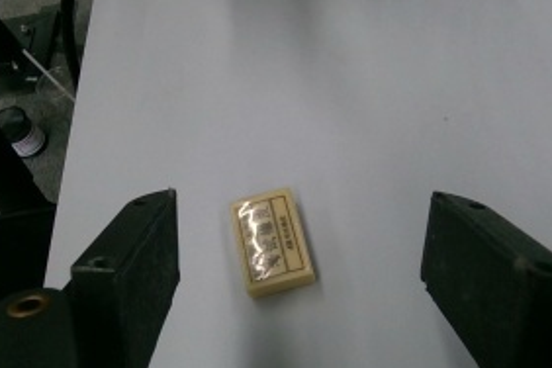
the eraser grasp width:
2.3 cm
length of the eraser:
3.3 cm
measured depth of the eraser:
14.2 cm
